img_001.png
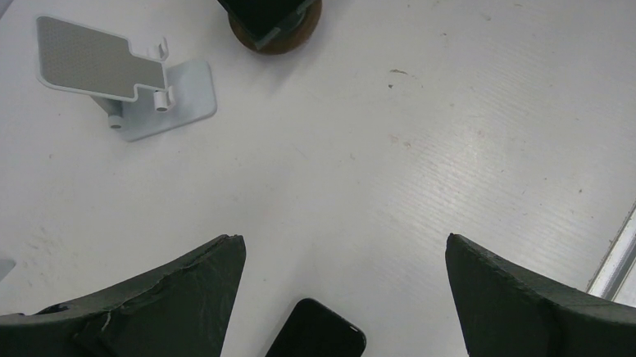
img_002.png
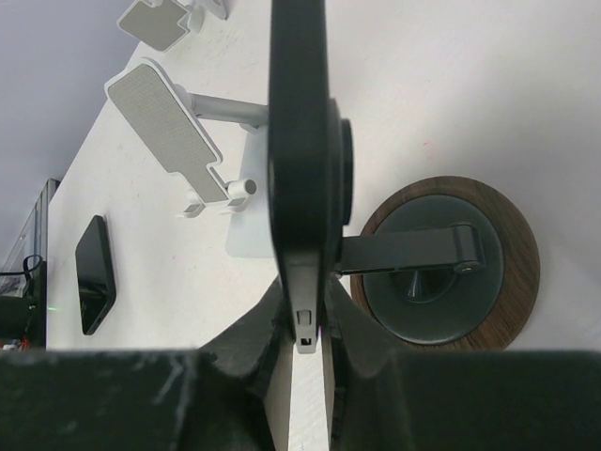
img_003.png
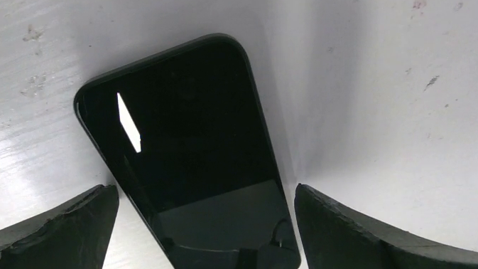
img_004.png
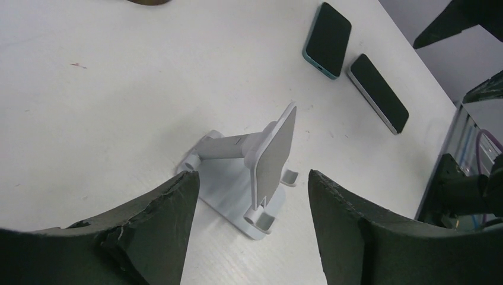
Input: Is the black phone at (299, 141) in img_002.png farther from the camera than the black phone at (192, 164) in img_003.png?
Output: No
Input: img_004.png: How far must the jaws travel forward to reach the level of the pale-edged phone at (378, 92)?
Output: About 10.5 inches
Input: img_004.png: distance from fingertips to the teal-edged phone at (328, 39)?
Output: About 13.7 inches
